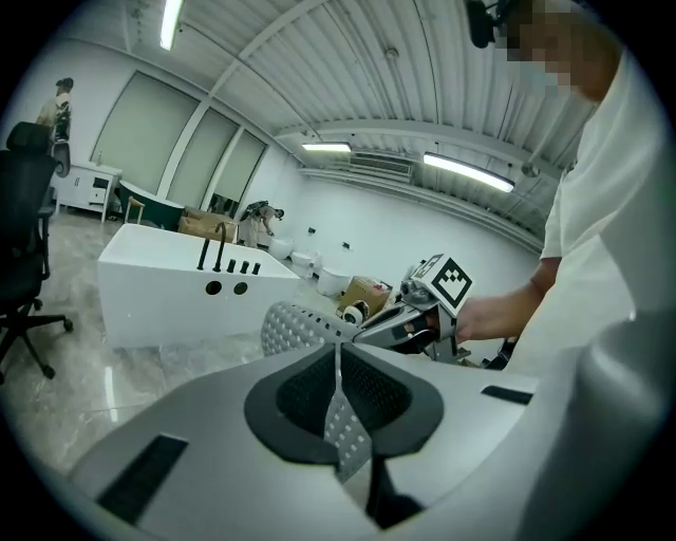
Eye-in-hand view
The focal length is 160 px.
Range to the point at (294, 198)? Measure in cm.
=> 437 centimeters
Who's farther from the camera here, the point at (315, 258) or the point at (264, 213)?
=> The point at (315, 258)
Find the distance between the point at (288, 144) and the camera. Measure in cm.
=> 323 centimeters
How far would I have to move to get from the point at (288, 144) to the point at (219, 354) in a straight line? Measure in cm.
=> 434 centimeters
Please compare the point at (219, 354) and the point at (225, 150) and say which is nearer to the camera.
=> The point at (219, 354)
